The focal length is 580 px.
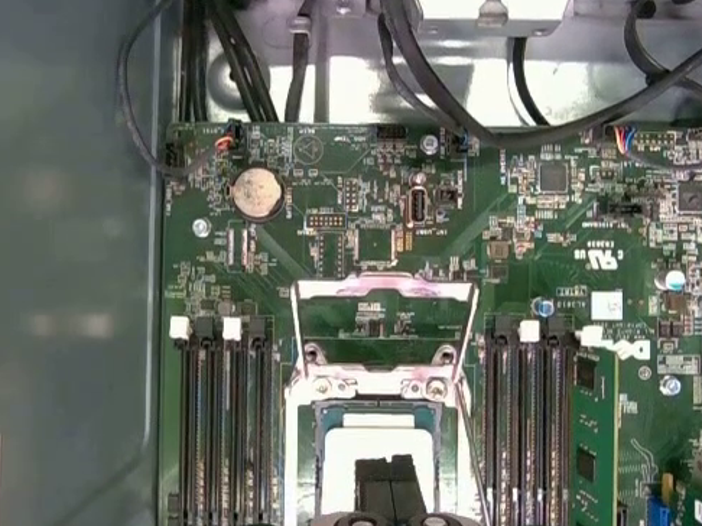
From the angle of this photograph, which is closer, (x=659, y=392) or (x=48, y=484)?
(x=48, y=484)

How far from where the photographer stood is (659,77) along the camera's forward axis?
8.83 inches

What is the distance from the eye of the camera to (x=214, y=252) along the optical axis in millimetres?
239

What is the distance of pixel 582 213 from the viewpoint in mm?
237

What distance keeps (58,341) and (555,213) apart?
189mm

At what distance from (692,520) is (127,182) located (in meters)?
0.241

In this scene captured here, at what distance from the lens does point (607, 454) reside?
207 millimetres

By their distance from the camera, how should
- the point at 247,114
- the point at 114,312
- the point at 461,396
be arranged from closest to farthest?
the point at 114,312
the point at 461,396
the point at 247,114

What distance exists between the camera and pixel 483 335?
0.773ft

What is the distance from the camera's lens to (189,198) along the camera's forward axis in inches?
9.42

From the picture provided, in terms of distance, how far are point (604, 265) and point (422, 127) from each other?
9.5cm

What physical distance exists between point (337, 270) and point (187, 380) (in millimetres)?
76

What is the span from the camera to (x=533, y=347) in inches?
9.09

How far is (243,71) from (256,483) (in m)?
0.174

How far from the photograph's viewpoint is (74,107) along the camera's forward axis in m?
0.167

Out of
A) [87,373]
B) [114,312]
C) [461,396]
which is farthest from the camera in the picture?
[461,396]

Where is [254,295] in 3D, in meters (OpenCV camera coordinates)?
(-0.040, 0.013, 0.238)

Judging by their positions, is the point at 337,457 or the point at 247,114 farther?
the point at 247,114

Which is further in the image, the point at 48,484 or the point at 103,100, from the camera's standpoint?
the point at 103,100

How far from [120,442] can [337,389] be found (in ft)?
0.272

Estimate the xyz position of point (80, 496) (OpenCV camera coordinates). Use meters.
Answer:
(-0.084, 0.072, 0.177)

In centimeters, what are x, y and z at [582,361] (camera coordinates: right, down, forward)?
(9.0, 3.8, 22.2)

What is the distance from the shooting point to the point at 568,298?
0.237m
